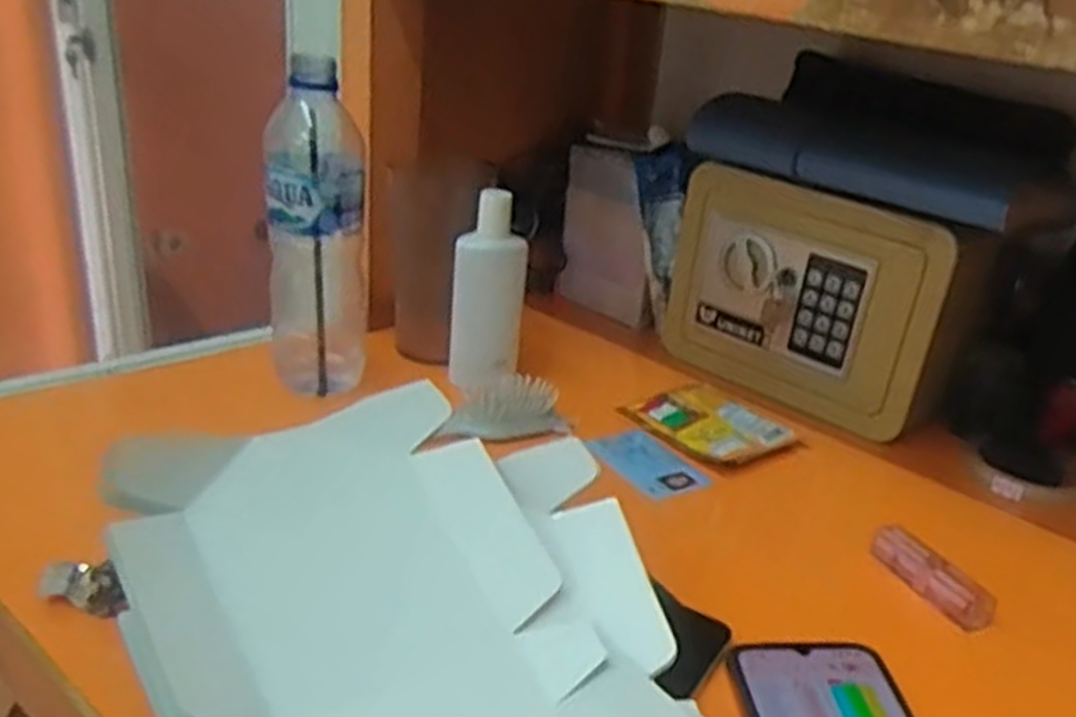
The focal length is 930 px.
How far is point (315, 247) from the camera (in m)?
0.62
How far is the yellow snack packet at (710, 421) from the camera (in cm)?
70.2
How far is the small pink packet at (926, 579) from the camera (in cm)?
55.2
